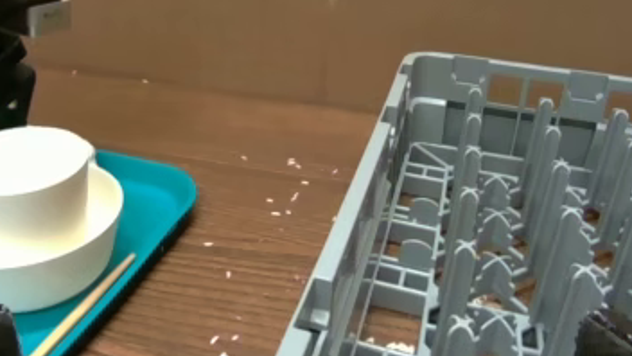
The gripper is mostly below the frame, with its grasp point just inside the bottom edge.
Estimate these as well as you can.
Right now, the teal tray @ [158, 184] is 39.7 centimetres from the gripper tips.
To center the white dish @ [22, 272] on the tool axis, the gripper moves 15.0 centimetres left and 13.3 centimetres down.
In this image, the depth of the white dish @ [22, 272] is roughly 31.7 centimetres.
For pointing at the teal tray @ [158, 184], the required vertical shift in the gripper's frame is down.
